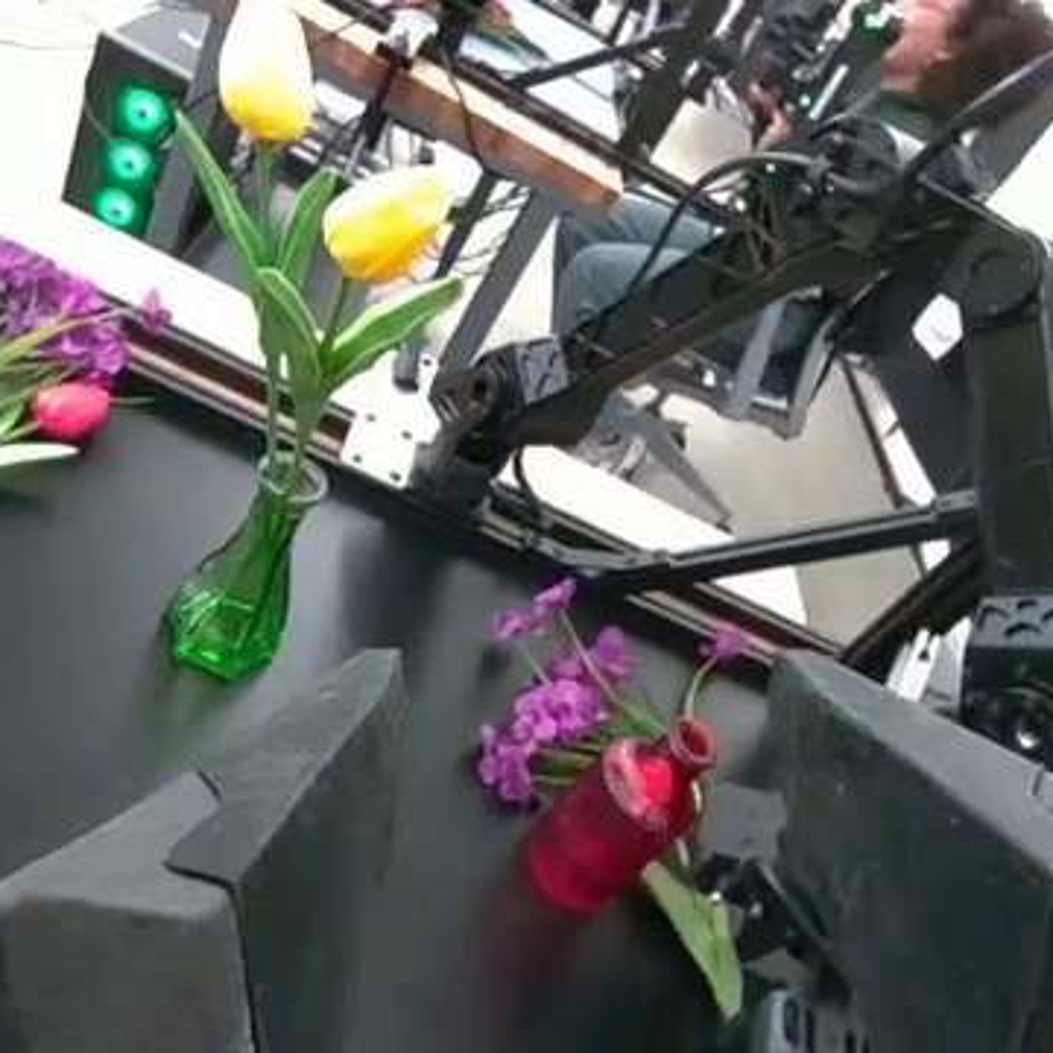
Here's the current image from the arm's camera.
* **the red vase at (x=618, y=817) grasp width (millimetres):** 54
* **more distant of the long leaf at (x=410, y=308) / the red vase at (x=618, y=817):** red vase
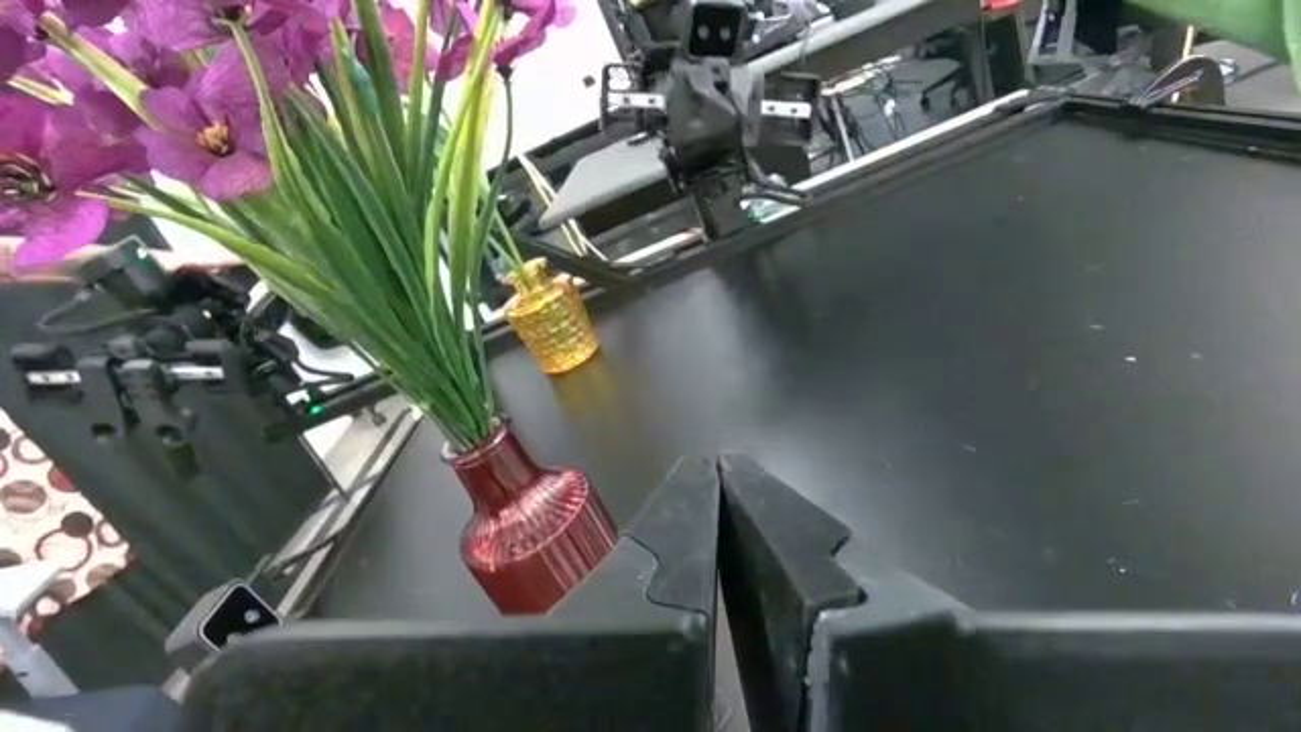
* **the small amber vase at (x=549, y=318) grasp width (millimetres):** 69
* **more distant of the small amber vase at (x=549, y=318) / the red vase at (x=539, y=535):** small amber vase
